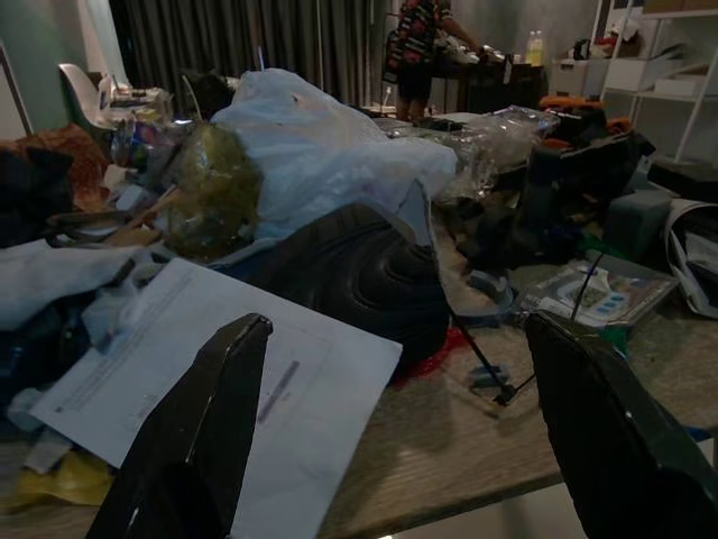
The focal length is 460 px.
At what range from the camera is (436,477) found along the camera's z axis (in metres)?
0.200

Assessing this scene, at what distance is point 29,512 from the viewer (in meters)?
0.182

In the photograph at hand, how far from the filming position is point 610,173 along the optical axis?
1.360 ft

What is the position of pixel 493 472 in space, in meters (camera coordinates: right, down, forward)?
(0.058, 0.091, 0.203)

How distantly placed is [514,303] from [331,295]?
12.7 centimetres

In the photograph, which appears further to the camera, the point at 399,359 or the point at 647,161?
the point at 647,161

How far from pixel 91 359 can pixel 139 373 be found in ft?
0.089

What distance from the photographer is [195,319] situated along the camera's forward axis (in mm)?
236

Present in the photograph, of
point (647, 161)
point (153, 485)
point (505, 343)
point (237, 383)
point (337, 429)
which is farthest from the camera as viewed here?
point (647, 161)

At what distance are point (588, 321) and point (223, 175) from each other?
0.250 meters

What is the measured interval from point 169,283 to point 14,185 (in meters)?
0.231

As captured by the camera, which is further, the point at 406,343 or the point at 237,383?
the point at 406,343

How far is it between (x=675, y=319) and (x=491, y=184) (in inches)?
7.49

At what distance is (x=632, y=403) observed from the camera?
0.071m

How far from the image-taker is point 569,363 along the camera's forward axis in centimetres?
8.6

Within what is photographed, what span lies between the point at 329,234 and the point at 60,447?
0.556 feet

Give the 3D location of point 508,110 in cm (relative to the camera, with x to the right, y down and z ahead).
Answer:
(16.0, -17.4, 50.2)

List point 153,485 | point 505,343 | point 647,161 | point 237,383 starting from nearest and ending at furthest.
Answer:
1. point 153,485
2. point 237,383
3. point 505,343
4. point 647,161

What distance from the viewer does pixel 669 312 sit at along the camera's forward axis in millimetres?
313

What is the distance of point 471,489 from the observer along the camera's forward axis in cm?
19.6

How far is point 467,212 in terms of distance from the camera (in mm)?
415

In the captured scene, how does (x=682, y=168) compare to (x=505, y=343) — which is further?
(x=682, y=168)

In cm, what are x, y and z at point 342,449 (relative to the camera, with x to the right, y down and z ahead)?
(-0.9, 7.5, 18.9)
